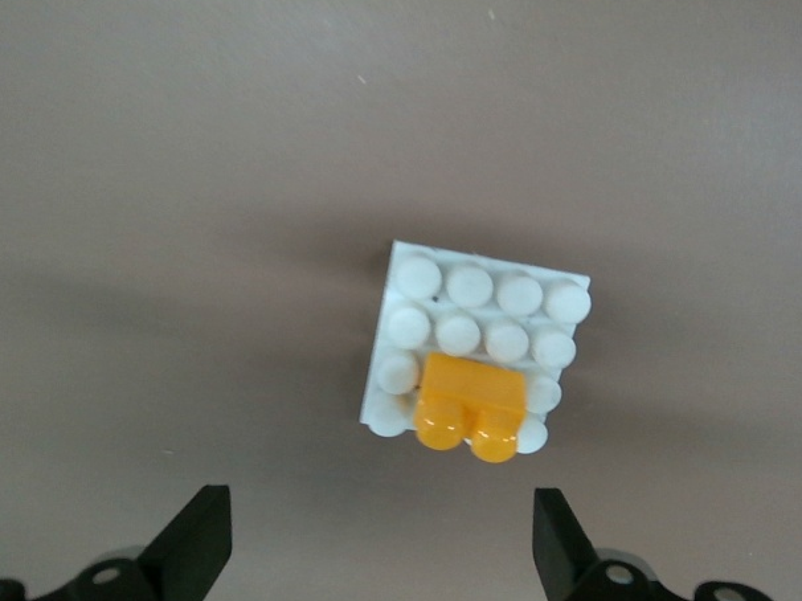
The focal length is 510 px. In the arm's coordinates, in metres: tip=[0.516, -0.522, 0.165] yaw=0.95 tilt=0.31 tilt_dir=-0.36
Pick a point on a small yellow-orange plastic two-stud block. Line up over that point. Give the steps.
Small yellow-orange plastic two-stud block: pixel (470, 400)
Spot straight below the gripper: (377, 299)
Error right in the picture ≈ 0.051 m
Error up in the picture ≈ -0.044 m
Picture right, in the arm's axes = (cos(yaw), sin(yaw)) = (cos(0.95), sin(0.95)) = (0.582, 0.813)
Picture up, in the arm's axes = (-sin(yaw), cos(yaw)) = (-0.813, 0.582)
Move = error right * picture right + error up * picture up = 0.051 * (0.582, 0.813) + (-0.044) * (-0.813, 0.582) = (0.065, 0.016) m
Target = tip + move = (0.516, -0.522) + (0.065, 0.016) = (0.581, -0.506) m
Distance to move = sqrt(0.065^2 + 0.016^2) = 0.067 m
Lined up to begin with (within 0.02 m)? 0.067 >= 0.02, so no
